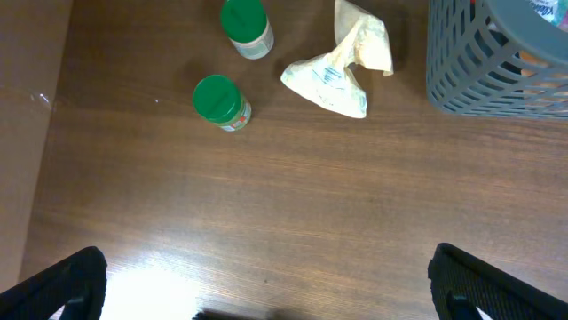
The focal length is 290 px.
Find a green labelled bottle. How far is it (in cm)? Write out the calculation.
Position in the image: (222, 105)
Edge pixels: (200, 82), (244, 126)
Size in the image = sqrt((244 - 200)**2 + (126 - 82)**2) = 62 px
Real size ~ 9.4 cm
Depth = focal length * real size / size in the image = 290 * 9.4 / 62 = 44.0 cm
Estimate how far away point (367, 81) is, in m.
0.460
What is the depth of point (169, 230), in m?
0.488
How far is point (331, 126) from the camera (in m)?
0.462
